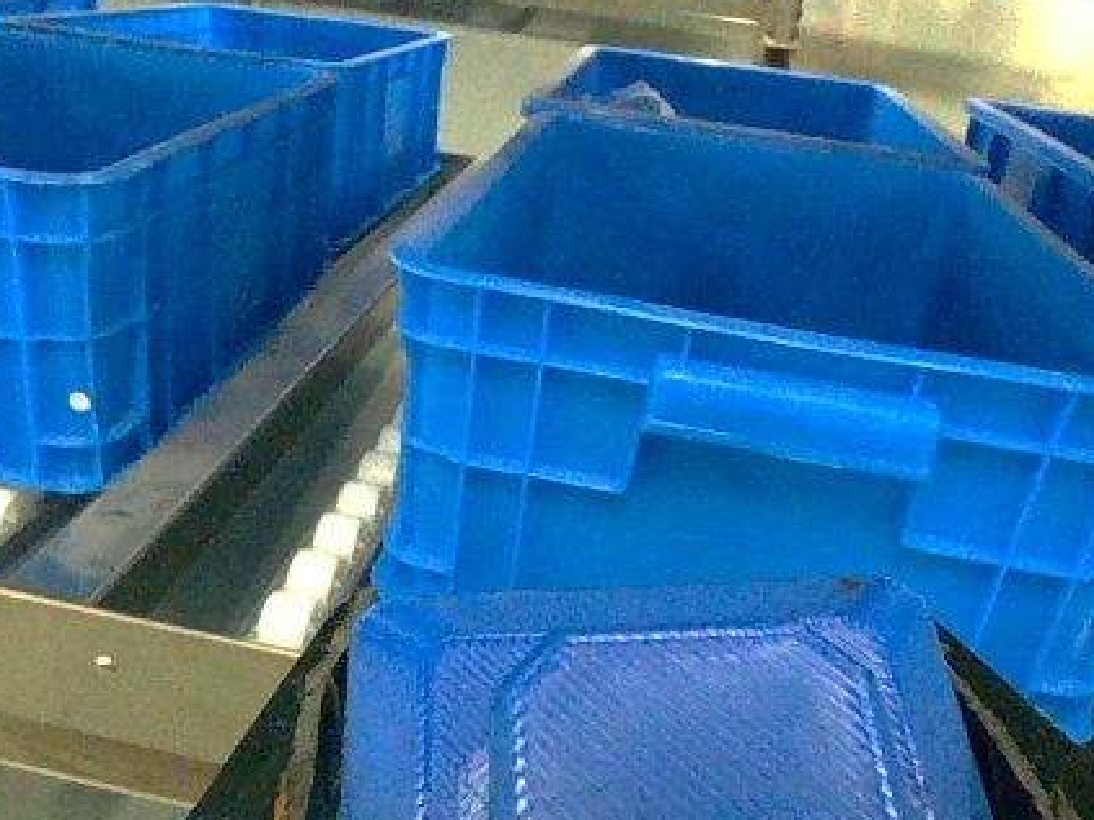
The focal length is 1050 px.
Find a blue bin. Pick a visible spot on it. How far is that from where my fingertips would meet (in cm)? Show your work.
Where the fingertips would meet: at (618, 643), depth: about 10.0 cm
Blue bin: at (689, 792), depth: about 6.6 cm
Ahead = object depth - fingertip depth = 6.6 - 10.0 = -3.4 cm
Right of the fingertips: about 0.1 cm
Down from the fingertips: about 0.2 cm
Distance = sqrt(ahead^2 + right^2 + down^2) = sqrt((-3.4)^2 + 0.1^2 + 0.2^2) = 3.4 cm
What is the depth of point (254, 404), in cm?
59.9
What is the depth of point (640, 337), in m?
0.376
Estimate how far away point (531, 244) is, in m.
0.727
